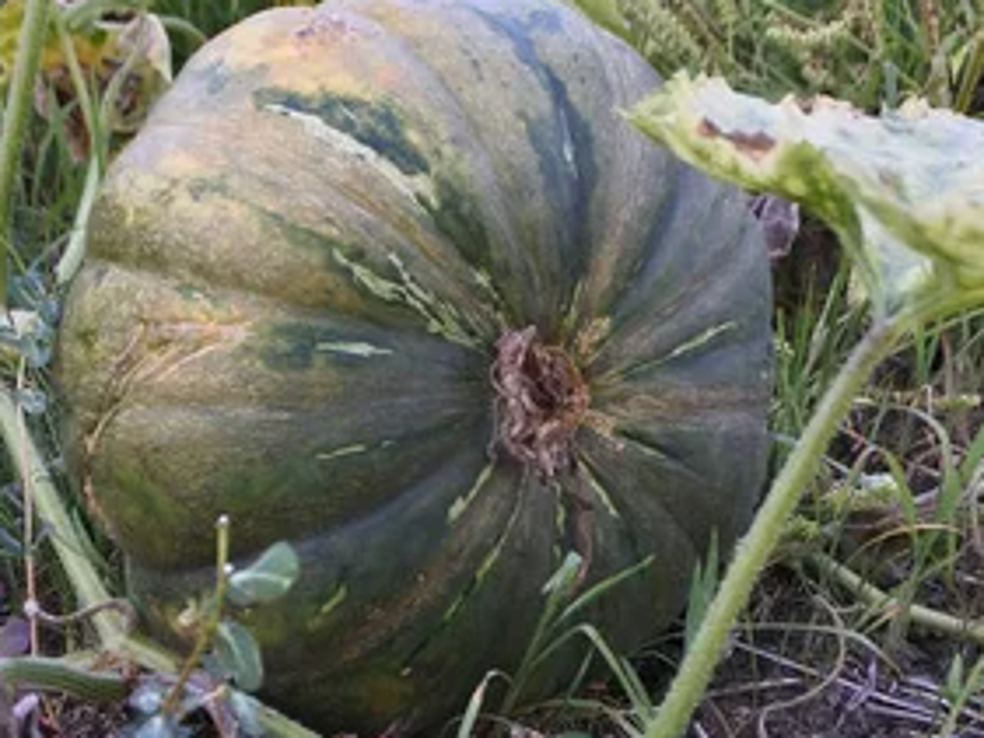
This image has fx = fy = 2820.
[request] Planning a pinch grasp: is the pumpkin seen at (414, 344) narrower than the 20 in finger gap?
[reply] yep
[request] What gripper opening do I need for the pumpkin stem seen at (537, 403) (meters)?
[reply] 0.033
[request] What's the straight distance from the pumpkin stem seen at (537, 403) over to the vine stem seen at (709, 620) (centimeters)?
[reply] 13.3
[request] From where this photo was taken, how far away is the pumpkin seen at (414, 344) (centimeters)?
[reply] 101.7
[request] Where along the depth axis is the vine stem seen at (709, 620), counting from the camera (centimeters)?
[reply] 94.9
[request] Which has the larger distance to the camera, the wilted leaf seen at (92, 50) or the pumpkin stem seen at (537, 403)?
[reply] wilted leaf
